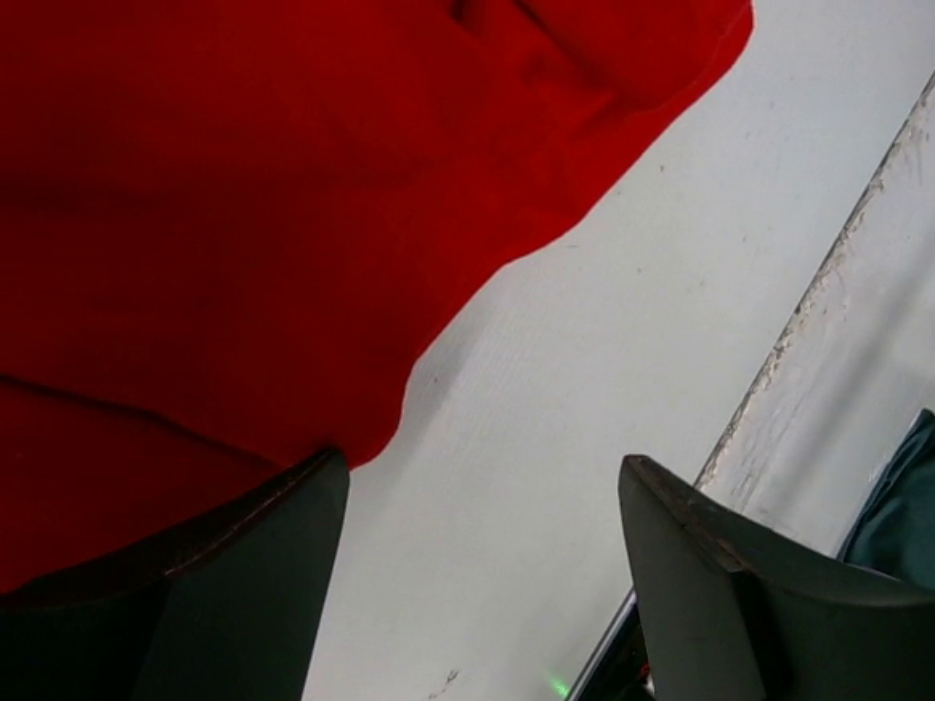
How much lateral travel brings the tool tip in line with the red t-shirt at (241, 209)? Report lengths in millimetres. Number only. Positive means right. -42
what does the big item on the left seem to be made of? it looks like it's made of soft fabric.
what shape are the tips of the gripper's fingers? tapered and kind of pointed
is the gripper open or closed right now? it's open, with a wide gap between its fingers.
tcp to the red t-shirt at (241, 209) along the approach axis, how far
Report lengths in millimetres. Number only. 15
